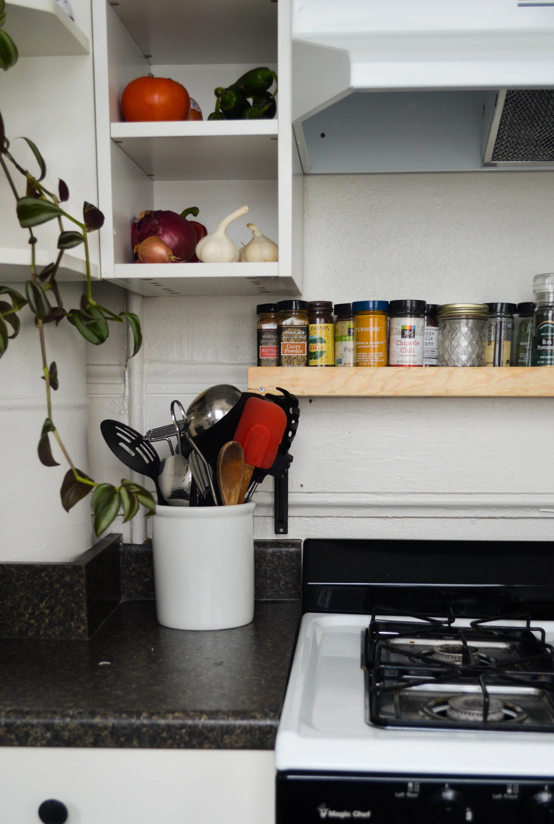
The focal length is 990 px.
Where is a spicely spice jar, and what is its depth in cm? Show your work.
Pixel: (406, 333)
Opposite edges: (405, 365), (407, 301)
Apparent size = √((407 - 405)² + (365 - 301)²) = 64 px
Physical size ≈ 9.6 cm
Depth = focal length · physical size / apparent size = 990 · 9.6 / 64 = 148.5 cm
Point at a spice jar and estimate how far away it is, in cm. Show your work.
Pixel: (293, 333)
Opposite edges: (292, 301), (293, 365)
Apparent size = √((293 - 292)² + (365 - 301)²) = 64 px
Physical size ≈ 9.9 cm
Depth = focal length · physical size / apparent size = 990 · 9.9 / 64 = 153.1 cm
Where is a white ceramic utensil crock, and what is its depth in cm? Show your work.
Pixel: (203, 566)
Opposite edges: (203, 507), (205, 629)
Apparent size = √((205 - 203)² + (629 - 507)²) = 122 px
Physical size ≈ 18.0 cm
Depth = focal length · physical size / apparent size = 990 · 18.0 / 122 = 146.1 cm
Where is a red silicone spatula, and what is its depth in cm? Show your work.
Pixel: (258, 437)
Opposite edges: (243, 503), (267, 400)
Apparent size = √((267 - 243)² + (503 - 400)²) = 106 px
Physical size ≈ 15.5 cm
Depth = focal length · physical size / apparent size = 990 · 15.5 / 106 = 144.8 cm
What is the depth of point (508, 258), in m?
1.608
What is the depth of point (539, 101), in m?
1.374
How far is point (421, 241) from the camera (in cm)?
161.6
